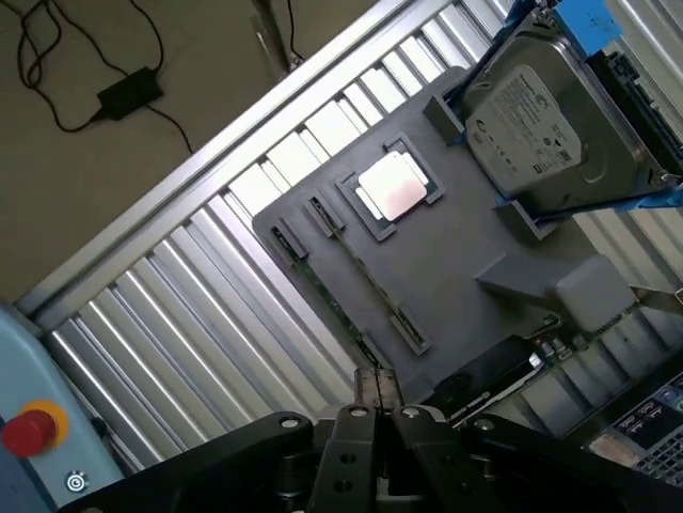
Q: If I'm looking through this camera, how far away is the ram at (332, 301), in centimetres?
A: The range from the camera to the ram at (332, 301) is 32.8 centimetres.
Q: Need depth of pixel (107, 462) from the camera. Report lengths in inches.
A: In this image, the depth of pixel (107, 462) is roughly 12.1 inches.
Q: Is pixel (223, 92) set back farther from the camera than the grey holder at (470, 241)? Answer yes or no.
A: yes
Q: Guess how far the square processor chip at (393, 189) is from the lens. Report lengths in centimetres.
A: The square processor chip at (393, 189) lies at roughly 31.5 centimetres from the camera.
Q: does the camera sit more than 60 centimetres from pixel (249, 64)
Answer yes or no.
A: yes
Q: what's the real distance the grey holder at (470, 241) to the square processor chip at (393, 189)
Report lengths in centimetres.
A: Taking depth into account, the grey holder at (470, 241) and the square processor chip at (393, 189) are 7.4 centimetres apart.
